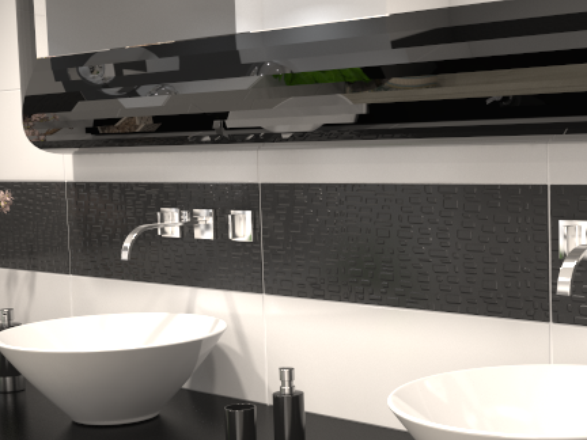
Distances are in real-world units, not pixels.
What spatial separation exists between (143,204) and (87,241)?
11.8 inches

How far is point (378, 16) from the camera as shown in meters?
2.32

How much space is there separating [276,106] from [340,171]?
0.27 meters

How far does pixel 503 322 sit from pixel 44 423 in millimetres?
1163

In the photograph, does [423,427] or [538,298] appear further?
[538,298]

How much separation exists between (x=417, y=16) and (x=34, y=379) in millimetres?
1245

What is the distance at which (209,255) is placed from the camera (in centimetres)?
315

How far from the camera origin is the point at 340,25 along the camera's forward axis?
2.40 meters

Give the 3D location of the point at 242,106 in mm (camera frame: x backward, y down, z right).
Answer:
(-2677, -250, -111)

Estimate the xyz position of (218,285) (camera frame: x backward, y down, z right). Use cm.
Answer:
(-313, 17, -19)

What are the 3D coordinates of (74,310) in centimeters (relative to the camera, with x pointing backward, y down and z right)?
(-363, 27, -65)

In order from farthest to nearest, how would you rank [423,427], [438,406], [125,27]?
[125,27]
[438,406]
[423,427]

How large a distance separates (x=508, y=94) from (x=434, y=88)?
17 centimetres

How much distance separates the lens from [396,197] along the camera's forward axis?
2662 millimetres

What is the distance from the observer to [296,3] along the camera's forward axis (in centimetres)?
247

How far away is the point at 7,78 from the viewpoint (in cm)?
380

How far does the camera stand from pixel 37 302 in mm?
3773

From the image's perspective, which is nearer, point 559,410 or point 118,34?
point 559,410

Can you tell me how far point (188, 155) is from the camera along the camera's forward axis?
3.18 m

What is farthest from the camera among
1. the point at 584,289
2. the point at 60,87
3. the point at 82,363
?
the point at 60,87

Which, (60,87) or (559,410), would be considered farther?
(60,87)

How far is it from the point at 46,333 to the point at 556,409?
1.43m

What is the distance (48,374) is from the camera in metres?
2.75
